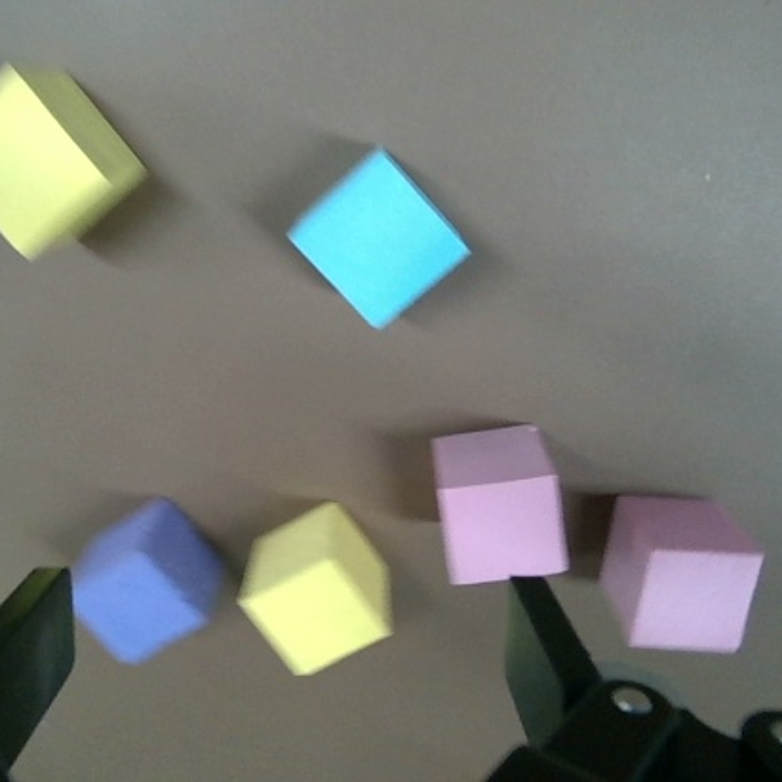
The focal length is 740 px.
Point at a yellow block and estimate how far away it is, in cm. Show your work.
Position in the image: (314, 585)
Opposite edges: (280, 525), (350, 654)
Size in pixels = sqrt((350 - 280)^2 + (654 - 525)^2) = 147 px
Physical size: about 8.5 cm
Distance from the camera = focal length * physical size / size in pixels = 740 * 8.5 / 147 = 42.8 cm
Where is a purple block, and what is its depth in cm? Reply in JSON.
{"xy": [143, 577], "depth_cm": 40.9}
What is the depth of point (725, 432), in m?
0.426
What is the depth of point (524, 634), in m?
0.138
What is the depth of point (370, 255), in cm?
34.5
